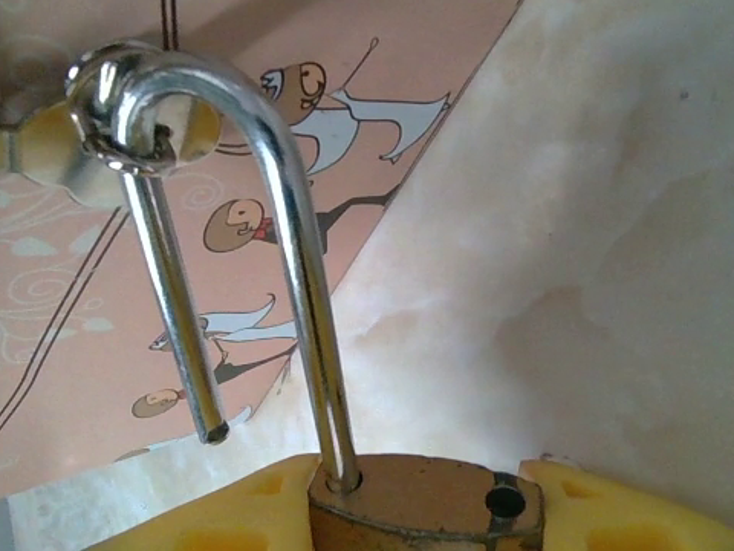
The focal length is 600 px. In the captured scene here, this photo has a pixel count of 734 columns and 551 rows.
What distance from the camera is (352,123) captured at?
97mm

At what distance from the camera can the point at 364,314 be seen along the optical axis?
13.1cm

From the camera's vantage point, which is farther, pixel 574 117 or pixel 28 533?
pixel 28 533

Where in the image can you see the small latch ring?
(115, 138)

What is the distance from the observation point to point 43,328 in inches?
4.32

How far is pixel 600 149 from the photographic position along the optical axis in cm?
8.3

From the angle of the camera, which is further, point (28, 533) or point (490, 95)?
point (28, 533)

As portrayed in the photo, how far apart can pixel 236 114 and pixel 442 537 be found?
0.179ft

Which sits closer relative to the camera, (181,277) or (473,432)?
(181,277)

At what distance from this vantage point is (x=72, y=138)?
0.251 ft

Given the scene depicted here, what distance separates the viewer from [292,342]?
0.493 ft

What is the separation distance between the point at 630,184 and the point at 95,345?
10.0 cm

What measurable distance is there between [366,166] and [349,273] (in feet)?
0.106

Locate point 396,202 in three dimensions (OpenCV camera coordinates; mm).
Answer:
(6, -14, 118)

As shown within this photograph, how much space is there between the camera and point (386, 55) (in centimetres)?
8.9

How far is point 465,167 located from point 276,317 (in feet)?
0.188

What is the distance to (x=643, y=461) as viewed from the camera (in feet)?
0.276

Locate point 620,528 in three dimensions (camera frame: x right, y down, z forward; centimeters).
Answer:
(2.9, 2.9, 6.8)

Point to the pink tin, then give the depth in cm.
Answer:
(86, 276), 10.2 cm
